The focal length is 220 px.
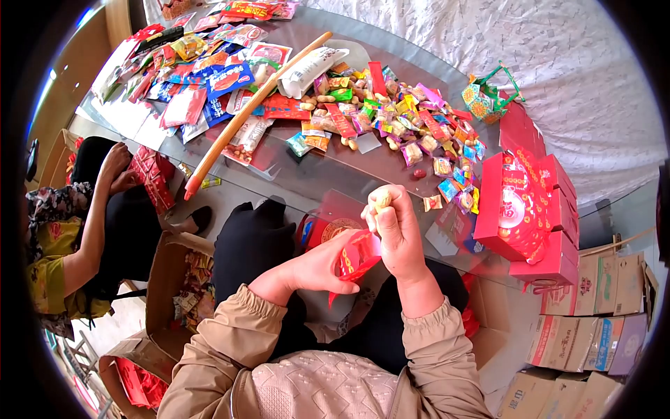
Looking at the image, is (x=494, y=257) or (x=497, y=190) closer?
(x=497, y=190)

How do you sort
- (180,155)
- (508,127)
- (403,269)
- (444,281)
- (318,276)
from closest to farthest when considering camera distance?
(403,269) → (318,276) → (444,281) → (508,127) → (180,155)

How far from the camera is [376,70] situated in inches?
18.48

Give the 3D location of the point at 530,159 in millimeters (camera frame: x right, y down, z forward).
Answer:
(557, -162, 464)

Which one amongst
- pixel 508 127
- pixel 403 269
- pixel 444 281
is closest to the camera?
pixel 403 269

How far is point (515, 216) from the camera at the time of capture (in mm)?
465

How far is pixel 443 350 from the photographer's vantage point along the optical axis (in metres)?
0.268

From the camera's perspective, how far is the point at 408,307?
302mm

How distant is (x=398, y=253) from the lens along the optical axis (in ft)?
0.846

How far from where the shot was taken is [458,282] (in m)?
0.458

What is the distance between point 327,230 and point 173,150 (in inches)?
35.30

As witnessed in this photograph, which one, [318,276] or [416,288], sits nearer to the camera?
[416,288]

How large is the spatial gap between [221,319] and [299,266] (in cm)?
16.3

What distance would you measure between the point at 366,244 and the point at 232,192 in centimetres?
74.4

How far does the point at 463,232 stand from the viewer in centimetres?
109.2

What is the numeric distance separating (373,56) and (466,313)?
3.970 ft

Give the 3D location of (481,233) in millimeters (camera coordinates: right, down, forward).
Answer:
(347, 53, 479)

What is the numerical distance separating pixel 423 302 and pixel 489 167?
19.08 inches

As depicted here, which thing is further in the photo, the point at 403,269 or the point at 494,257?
the point at 494,257

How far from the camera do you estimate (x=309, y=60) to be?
16.30 inches

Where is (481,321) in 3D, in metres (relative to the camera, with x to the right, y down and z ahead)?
(0.626, 0.509, 0.771)

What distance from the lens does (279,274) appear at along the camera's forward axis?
31.4 cm

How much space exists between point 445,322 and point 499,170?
1.475 ft
